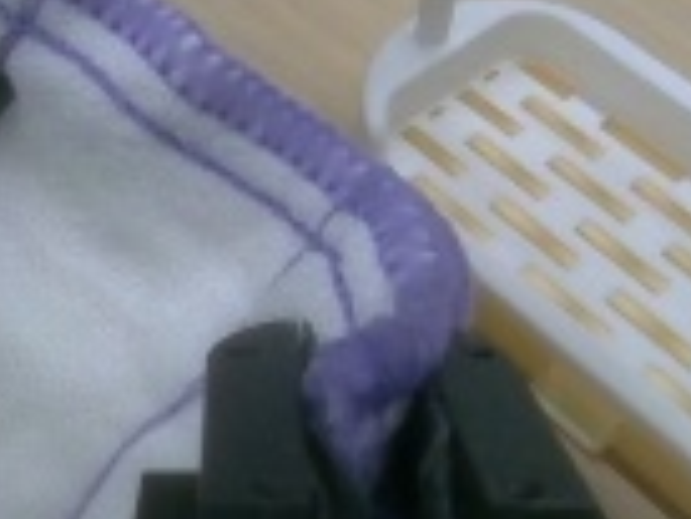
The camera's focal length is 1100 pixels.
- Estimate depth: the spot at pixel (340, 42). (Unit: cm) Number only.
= 28.1
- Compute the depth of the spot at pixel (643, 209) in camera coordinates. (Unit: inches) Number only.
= 9.5
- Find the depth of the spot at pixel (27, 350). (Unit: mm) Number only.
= 112
